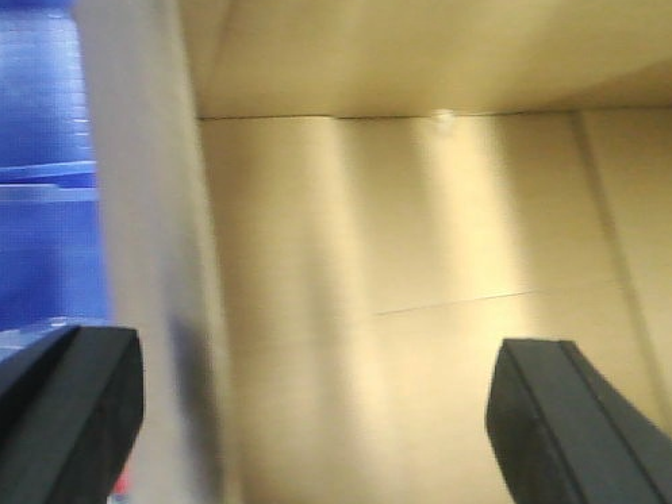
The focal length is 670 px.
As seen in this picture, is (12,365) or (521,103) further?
(521,103)

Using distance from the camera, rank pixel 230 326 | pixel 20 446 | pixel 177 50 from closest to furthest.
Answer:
pixel 20 446 → pixel 177 50 → pixel 230 326

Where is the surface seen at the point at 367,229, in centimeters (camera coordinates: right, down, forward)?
(1.8, -1.4, 38.6)

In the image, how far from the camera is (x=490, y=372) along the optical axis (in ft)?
1.268

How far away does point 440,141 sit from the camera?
425 mm

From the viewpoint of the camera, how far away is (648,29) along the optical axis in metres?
0.365

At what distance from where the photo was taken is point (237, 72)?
12.70 inches

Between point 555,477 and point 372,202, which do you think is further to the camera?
point 372,202

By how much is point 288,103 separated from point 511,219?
0.160 metres

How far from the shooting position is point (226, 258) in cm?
34.8

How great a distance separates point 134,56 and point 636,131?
0.397 meters

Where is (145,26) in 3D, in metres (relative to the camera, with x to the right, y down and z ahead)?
(-0.046, -0.055, 0.159)

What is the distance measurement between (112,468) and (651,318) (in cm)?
40.3

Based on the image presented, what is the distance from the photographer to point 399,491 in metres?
0.348

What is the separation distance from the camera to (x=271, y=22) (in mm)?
287

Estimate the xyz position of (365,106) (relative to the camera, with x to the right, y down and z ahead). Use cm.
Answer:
(1.8, -8.6, 39.2)

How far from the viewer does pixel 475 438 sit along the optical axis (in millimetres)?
371

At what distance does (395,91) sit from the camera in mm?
380

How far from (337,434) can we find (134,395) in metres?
0.244

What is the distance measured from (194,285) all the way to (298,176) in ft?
0.787

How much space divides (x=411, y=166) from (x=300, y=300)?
0.380 ft

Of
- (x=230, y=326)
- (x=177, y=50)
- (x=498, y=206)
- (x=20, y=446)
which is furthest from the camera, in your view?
(x=498, y=206)

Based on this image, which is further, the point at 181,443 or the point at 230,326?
the point at 230,326
